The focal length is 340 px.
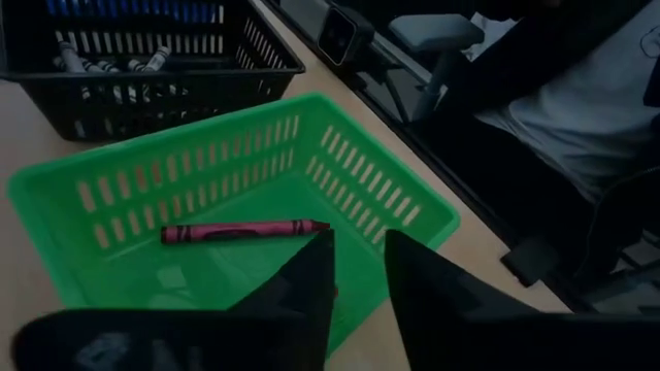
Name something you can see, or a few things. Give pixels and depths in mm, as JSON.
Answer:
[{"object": "seated person", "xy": [578, 93], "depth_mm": 527}, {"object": "dark red crayon", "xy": [242, 231], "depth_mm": 184}, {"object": "green tray", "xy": [206, 176], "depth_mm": 175}]

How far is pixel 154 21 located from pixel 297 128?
5.91 inches

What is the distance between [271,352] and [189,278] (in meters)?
0.147

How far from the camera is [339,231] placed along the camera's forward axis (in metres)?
0.211

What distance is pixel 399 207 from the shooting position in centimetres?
18.7

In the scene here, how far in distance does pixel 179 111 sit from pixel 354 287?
5.91 inches

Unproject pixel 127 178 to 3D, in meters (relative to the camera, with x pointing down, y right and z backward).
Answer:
(-0.004, -0.088, -0.142)

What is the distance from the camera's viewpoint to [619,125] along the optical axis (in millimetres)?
501

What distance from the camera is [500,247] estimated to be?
0.822 ft

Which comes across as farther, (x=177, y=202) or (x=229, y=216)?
(x=229, y=216)

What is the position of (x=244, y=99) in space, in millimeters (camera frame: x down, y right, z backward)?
(-60, -59, -225)

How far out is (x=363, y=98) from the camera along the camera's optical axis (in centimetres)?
32.6

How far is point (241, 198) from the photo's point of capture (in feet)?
0.668

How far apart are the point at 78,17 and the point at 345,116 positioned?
0.634 ft

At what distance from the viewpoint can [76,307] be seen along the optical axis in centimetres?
9.7

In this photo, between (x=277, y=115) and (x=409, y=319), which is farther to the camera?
(x=277, y=115)

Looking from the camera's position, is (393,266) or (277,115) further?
(277,115)

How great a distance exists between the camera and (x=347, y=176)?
206 millimetres
